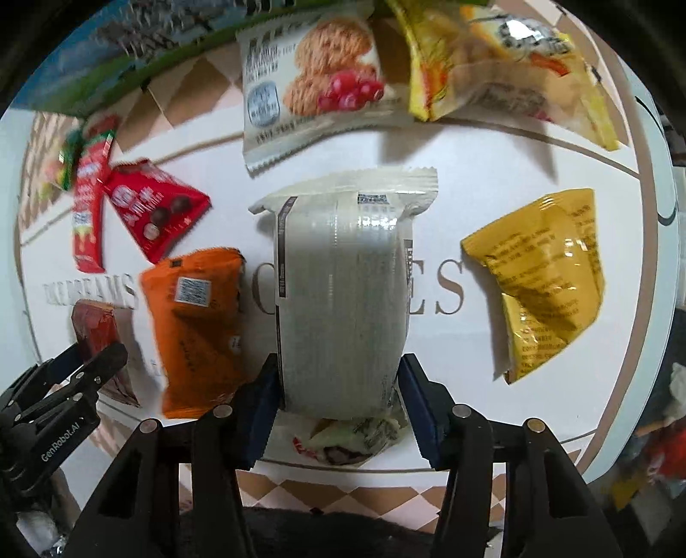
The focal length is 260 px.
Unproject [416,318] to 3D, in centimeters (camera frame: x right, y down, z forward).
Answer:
(3.7, 1.3, 12.6)

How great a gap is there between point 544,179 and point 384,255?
0.357 ft

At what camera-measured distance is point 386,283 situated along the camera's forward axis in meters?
0.083

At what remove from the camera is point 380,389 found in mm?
90

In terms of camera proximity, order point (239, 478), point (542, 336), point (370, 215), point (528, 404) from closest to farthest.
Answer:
point (370, 215) < point (542, 336) < point (528, 404) < point (239, 478)

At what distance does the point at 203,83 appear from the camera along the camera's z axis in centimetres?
10.5

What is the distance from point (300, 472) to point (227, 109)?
9.61 inches

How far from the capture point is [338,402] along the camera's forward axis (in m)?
0.091

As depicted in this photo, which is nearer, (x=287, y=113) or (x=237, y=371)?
(x=287, y=113)

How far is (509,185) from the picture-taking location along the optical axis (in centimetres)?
10.5

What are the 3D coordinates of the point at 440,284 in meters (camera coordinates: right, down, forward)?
(0.048, -0.003, 0.121)

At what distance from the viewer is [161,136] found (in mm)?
115

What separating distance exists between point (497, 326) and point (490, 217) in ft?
0.187

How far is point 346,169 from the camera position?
113mm

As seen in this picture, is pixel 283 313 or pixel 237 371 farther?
pixel 237 371

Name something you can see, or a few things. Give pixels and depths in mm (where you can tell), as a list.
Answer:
- red chocolate-ball packet (150, 206): 114 mm
- pale grey-white biscuit packet (343, 292): 82 mm
- cranberry cookie packet (313, 86)
- soft orange packet (197, 326)
- creased yellow pouch (545, 283): 96 mm

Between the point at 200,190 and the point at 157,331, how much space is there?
0.077m

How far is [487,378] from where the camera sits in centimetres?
13.0
